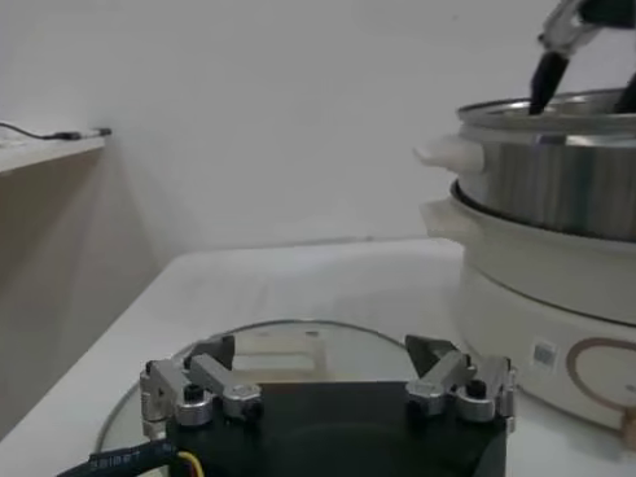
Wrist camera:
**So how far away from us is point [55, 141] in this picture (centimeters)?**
58.9 cm.

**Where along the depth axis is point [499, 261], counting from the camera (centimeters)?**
Roughly 33.4 cm from the viewpoint.

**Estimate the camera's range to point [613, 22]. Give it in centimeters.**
About 31.7 cm from the camera.

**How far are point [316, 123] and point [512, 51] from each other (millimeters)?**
~298 mm

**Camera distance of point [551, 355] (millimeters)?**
Roughly 310 mm.

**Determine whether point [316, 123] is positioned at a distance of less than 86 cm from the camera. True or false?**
True.

